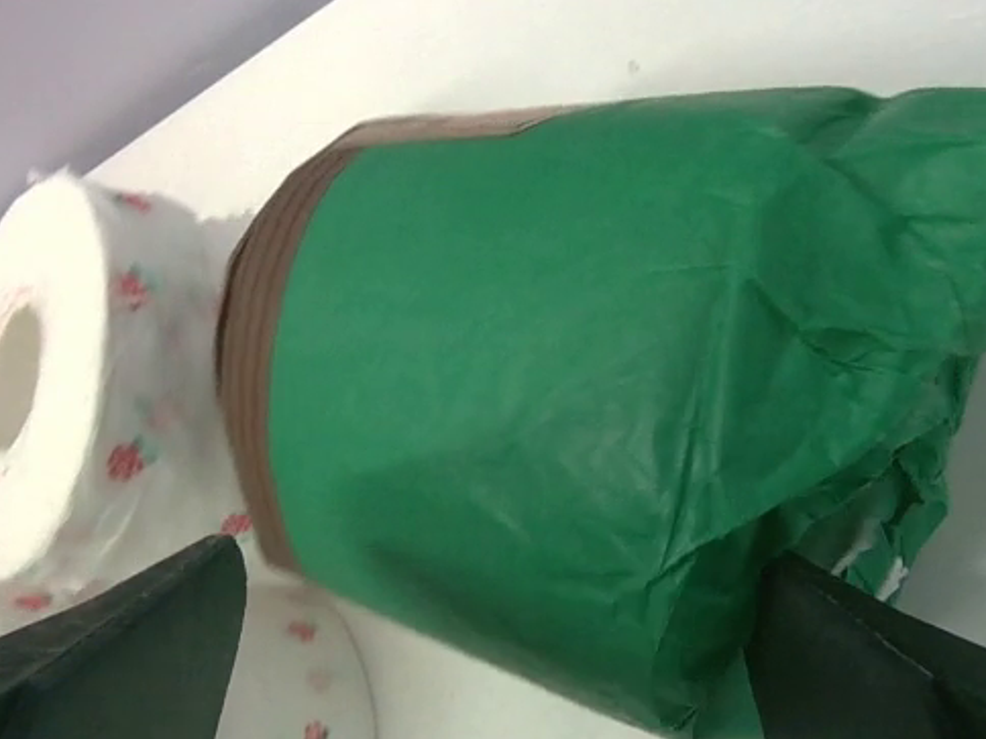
Operator: If the photo is rotated 180 degrees, on which side of the white roll at (90,481) does the green-wrapped roll at (612,326) appear, left or right?
A) left
B) right
Robot: A
Operator: Someone behind the camera is looking at the green-wrapped roll at (612,326). Which way should they turn their head to see the white roll at (90,481), right or left?
A) right
B) left
Robot: B
Operator: If the photo is rotated 90 degrees clockwise, which ends up farther right: the white roll at (90,481) or the green-wrapped roll at (612,326)?
A) the white roll
B) the green-wrapped roll
Robot: B
Operator: In standard image coordinates, where y grows downward, which of the green-wrapped roll at (612,326) or the white roll at (90,481) has the larger y value?
A) the white roll
B) the green-wrapped roll
Robot: A
